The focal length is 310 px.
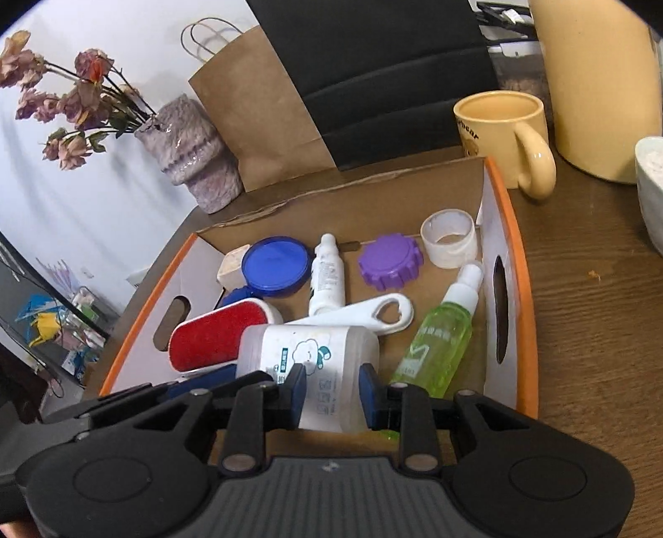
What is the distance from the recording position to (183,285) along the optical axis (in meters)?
0.323

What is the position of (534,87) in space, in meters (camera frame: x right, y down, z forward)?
(0.244, -0.230, 0.270)

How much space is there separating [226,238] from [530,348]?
1.074 ft

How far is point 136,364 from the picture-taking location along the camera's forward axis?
0.838 ft

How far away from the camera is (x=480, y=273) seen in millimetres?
197

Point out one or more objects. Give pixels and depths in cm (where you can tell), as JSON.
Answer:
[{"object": "small white spray bottle", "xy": [327, 275], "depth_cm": 25.1}, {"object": "white ring", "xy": [450, 238]}, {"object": "blue lid", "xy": [276, 265], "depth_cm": 29.8}, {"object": "purple lid", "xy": [389, 261], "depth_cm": 24.4}, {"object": "yellow mug", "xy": [498, 123], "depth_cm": 22.0}, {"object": "dried flowers", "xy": [68, 102]}]

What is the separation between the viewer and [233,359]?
235mm

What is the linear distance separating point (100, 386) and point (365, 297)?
0.456 meters

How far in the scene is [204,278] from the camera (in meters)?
0.344

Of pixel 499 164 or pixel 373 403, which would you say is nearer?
pixel 373 403

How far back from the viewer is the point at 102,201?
32.32 inches

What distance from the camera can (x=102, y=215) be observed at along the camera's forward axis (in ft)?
2.882

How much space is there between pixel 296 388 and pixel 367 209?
190 mm

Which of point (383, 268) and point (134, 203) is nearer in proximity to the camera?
point (383, 268)

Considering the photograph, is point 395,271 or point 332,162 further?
point 332,162

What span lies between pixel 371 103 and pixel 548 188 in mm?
249

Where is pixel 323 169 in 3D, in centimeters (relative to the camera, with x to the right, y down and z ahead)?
(-1.3, -15.9, 47.7)

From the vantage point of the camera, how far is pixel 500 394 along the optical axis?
0.120m
